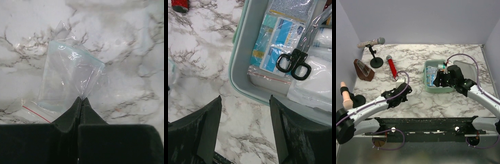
how far behind the point at (79, 118), depth-wise, is the point at (71, 15)? No need to be exact. -> approx. 11 cm
Under 30 cm from the camera, the point at (12, 59)? (Y/N) -> Y
Report the point-to-point distance between the point at (160, 60) and the point at (91, 50). No need to be exact. -> approx. 12 cm
What is the distance between the camera and the point at (160, 60)? No need to be exact. -> approx. 22 cm
Tell me how far into the scene the point at (82, 48) sits, measured from the camera. No need to be exact. -> approx. 21 cm
Can you measure the point at (12, 59) to the point at (71, 15)? No need to be exact. -> approx. 11 cm
Tell me the distance between the camera and the point at (30, 49). No need to be exact. -> approx. 20 cm
